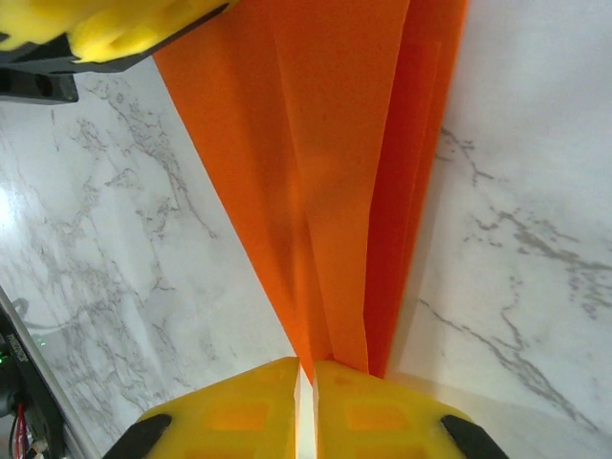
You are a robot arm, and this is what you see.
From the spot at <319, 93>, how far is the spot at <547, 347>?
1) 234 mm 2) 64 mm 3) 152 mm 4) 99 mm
2) 64 mm
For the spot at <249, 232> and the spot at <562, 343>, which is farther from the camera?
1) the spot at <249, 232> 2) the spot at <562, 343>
1) the spot at <249, 232>
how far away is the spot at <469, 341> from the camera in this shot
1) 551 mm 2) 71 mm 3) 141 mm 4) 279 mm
2) 71 mm
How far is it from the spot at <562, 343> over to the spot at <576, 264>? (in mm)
14 mm
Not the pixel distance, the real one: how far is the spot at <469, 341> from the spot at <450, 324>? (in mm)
5 mm
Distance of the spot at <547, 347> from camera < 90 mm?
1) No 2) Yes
2) Yes
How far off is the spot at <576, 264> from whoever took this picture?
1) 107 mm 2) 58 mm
2) 58 mm
